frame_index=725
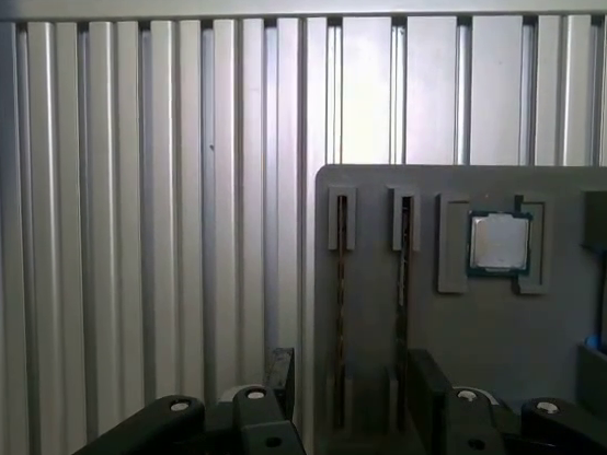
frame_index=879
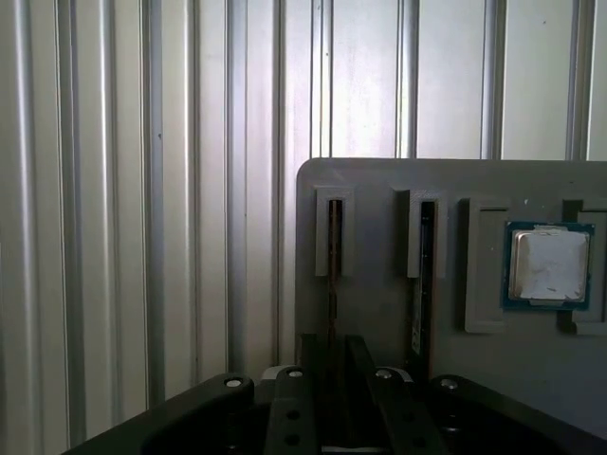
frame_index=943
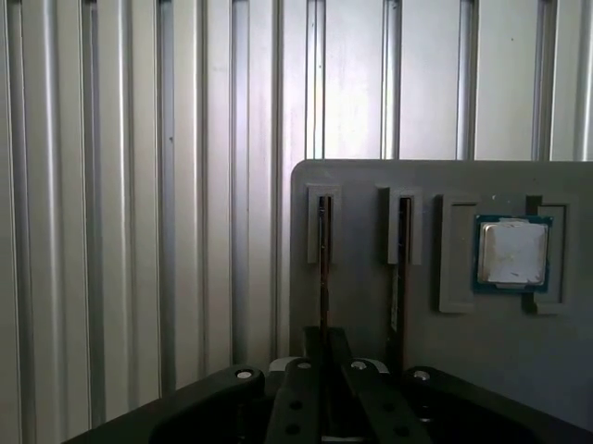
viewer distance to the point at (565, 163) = 0.18 meters
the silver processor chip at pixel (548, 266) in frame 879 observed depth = 0.15 meters
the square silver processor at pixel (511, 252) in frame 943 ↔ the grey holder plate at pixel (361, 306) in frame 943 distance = 0.08 meters
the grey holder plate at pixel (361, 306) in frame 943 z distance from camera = 0.19 meters
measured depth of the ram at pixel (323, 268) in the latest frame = 0.18 meters
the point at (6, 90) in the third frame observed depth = 0.19 meters
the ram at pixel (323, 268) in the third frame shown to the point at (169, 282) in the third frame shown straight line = 0.08 meters
